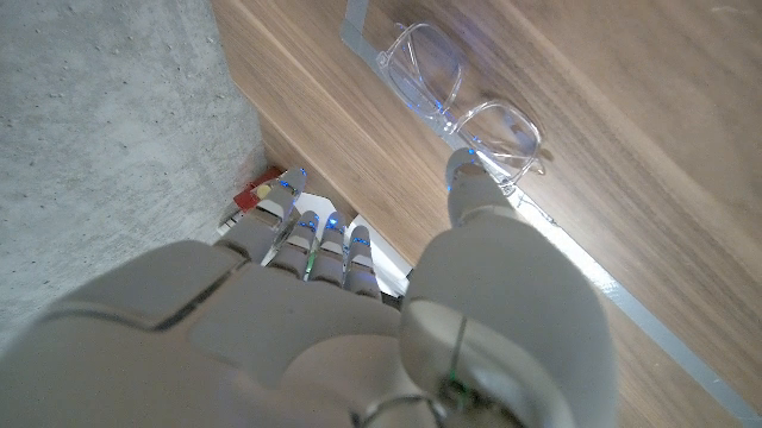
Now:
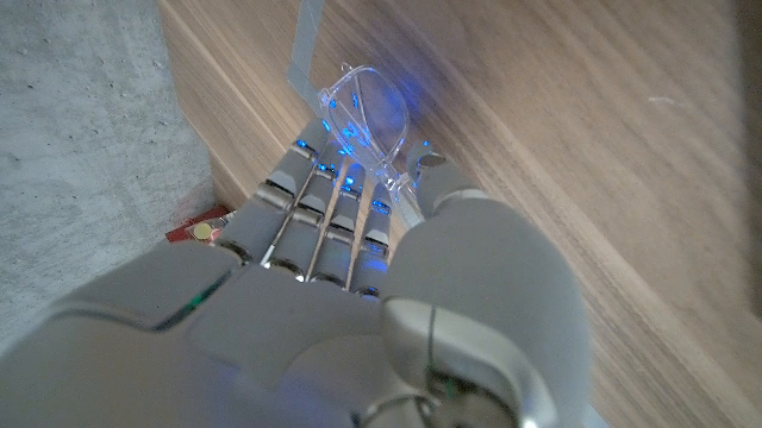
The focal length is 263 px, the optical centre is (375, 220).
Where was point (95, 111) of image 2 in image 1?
[170, 95]
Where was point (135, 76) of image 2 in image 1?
[194, 56]
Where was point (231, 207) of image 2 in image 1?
[282, 167]
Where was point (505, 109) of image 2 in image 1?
[563, 39]
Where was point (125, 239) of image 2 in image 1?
[204, 205]
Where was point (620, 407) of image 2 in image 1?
[666, 299]
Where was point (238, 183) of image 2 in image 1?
[292, 142]
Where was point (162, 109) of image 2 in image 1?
[218, 84]
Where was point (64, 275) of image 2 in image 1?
[167, 238]
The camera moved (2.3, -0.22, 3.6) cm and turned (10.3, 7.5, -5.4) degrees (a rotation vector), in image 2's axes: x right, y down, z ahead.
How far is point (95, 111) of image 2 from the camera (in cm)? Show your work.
Match in image 1: (170, 95)
Lens distortion: small, but non-square pixels can throw off triangulation
Depth ≈ 35.0 cm
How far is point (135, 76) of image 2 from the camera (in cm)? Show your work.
Match in image 1: (194, 56)
Lens distortion: small, but non-square pixels can throw off triangulation
Depth ≈ 35.1 cm
